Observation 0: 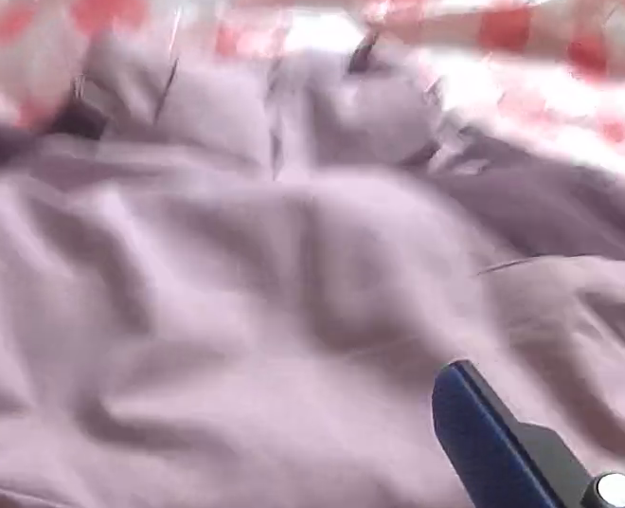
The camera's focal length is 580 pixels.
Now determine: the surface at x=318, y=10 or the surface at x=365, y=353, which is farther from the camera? The surface at x=318, y=10.
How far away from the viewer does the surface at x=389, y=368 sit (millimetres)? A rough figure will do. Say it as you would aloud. Two hundred fourteen millimetres.
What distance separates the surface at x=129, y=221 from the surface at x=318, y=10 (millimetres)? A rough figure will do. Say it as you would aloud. Two hundred eighty-eight millimetres.
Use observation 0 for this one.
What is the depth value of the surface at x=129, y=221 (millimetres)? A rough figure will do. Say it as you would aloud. Two hundred twenty-three millimetres.
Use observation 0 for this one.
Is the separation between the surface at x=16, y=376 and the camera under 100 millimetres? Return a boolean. False
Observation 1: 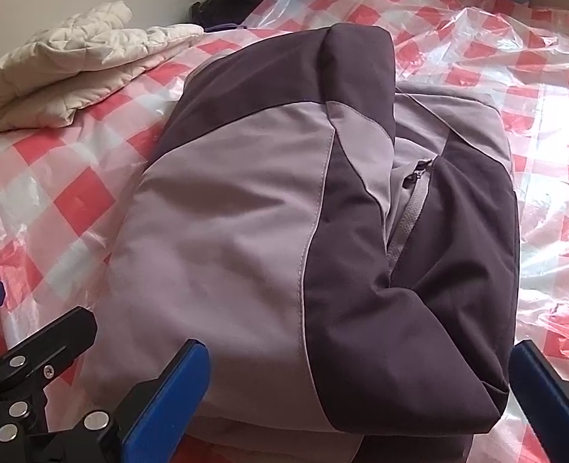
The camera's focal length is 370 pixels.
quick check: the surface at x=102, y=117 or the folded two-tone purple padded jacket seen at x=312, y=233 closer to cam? The folded two-tone purple padded jacket seen at x=312, y=233.
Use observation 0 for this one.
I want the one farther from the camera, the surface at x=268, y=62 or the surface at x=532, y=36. The surface at x=532, y=36.
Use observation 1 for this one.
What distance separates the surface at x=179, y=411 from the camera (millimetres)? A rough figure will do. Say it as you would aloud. Ninety-six millimetres.
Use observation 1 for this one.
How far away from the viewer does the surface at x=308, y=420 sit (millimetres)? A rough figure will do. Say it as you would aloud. One hundred fifty-five millimetres.
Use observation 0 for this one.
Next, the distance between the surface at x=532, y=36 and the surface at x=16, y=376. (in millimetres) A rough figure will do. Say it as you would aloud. Five hundred ten millimetres.
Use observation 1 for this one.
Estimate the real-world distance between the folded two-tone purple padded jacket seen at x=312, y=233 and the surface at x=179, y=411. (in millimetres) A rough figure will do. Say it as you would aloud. One hundred seventeen millimetres.
